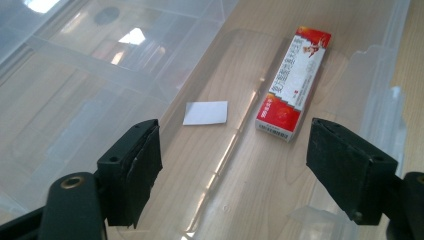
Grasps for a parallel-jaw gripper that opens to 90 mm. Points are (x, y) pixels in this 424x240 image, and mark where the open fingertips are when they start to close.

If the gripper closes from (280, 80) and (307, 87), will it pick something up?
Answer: No

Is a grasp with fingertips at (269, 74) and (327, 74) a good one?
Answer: Yes

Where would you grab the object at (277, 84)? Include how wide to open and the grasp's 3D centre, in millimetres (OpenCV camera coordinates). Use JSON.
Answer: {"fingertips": [[268, 76], [320, 91]], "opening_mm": 62, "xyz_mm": [98, -42, 256]}

